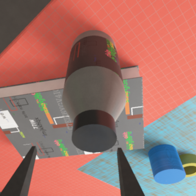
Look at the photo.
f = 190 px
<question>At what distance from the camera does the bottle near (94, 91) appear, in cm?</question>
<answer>around 13.6 centimeters</answer>
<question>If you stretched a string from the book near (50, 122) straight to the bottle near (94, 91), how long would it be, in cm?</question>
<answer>around 14.4 centimeters</answer>
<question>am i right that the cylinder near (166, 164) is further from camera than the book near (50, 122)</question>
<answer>yes</answer>
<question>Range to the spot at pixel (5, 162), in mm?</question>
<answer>around 369 millimeters</answer>
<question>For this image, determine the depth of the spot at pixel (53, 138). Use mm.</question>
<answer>around 283 millimeters</answer>
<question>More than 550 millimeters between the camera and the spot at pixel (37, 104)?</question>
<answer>no</answer>
